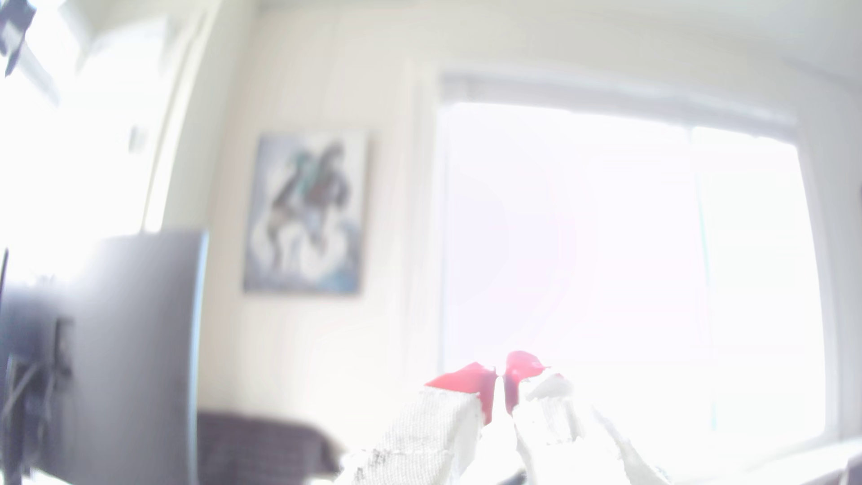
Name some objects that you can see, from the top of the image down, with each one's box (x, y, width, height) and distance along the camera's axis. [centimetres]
1. framed abstract painting: [244, 132, 124, 161]; 183.9 cm
2. gray computer monitor: [0, 232, 207, 253]; 73.5 cm

